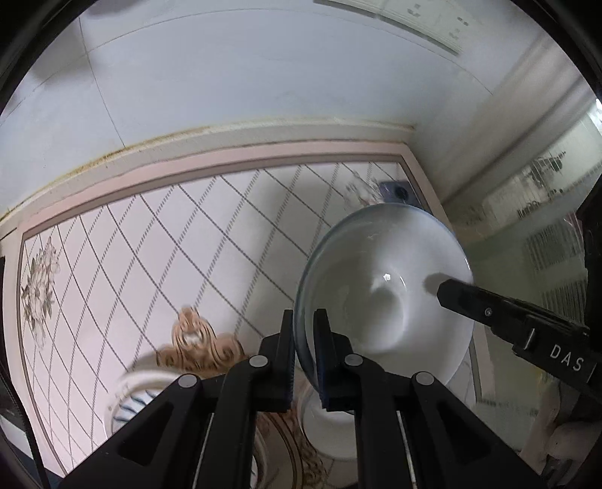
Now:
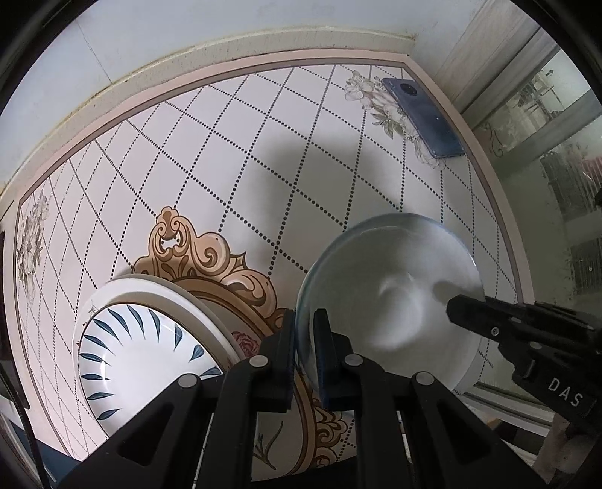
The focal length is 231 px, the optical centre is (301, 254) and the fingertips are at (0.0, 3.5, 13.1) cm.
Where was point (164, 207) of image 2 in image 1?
[185, 306]
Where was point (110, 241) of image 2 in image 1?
[132, 323]
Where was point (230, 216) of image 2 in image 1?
[243, 324]
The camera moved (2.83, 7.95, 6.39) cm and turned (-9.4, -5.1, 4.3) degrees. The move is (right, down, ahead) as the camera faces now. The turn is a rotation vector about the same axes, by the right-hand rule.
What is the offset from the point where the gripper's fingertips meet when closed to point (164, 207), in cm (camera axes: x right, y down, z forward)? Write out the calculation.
Same point in image 1: (185, 306)
Lens distortion: too large to triangulate
Estimated depth ≈ 20.7 cm
Right of the camera ≈ -14.3 cm
Down from the camera ≈ -4.9 cm
From the fingertips = (right, down, depth) - fingertips = (-14.3, -4.9, 20.7) - (0.0, 3.5, 13.1) = (-14.3, -8.4, 7.6) cm
Between the fingers? no
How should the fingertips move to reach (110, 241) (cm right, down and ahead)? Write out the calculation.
Same point in image 1: (132, 323)
Lens distortion: too large to triangulate
Estimated depth ≈ 19.4 cm
Right of the camera ≈ -21.6 cm
Down from the camera ≈ -1.4 cm
From the fingertips = (right, down, depth) - fingertips = (-21.6, -1.4, 19.4) - (0.0, 3.5, 13.1) = (-21.6, -4.9, 6.3) cm
Between the fingers? no
